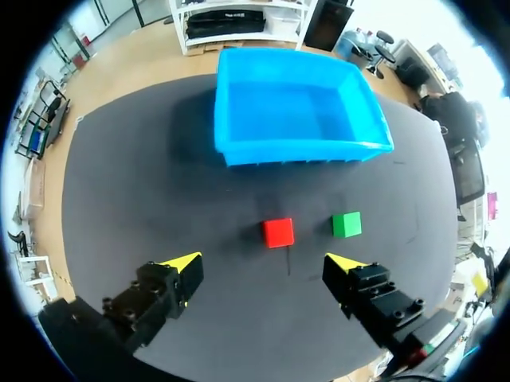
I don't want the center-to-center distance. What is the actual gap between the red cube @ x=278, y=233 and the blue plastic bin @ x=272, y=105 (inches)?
2.6 inches
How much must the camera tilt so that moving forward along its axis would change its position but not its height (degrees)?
79°
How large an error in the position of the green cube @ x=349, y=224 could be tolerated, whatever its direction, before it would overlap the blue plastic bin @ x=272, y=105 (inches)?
2.8 inches
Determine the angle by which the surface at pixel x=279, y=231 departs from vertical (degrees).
88°
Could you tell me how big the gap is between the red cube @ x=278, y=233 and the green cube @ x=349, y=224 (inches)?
2.6 inches
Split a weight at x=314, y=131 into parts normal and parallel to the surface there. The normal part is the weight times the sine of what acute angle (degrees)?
90°
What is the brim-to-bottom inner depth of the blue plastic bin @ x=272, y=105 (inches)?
2.7 inches
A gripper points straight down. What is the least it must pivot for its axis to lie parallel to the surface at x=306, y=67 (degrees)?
4°
